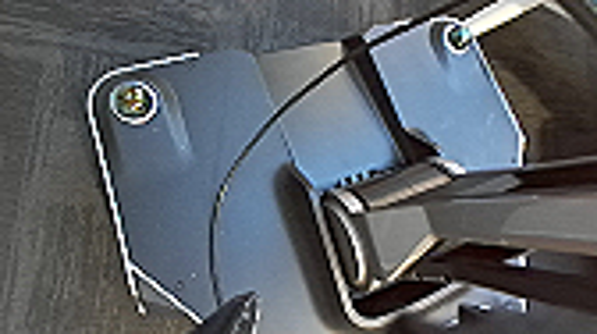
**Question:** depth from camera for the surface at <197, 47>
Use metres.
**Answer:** It's 0.708 m away.

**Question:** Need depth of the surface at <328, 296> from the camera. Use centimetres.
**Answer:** Close to 41.8 cm.

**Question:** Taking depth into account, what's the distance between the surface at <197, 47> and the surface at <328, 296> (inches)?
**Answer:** Straight line: 23.3 in.

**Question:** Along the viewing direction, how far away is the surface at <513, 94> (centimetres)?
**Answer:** It's roughly 106.6 cm from the lens.

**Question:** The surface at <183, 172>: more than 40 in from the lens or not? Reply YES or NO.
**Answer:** NO

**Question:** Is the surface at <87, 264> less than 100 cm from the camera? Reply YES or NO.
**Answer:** YES

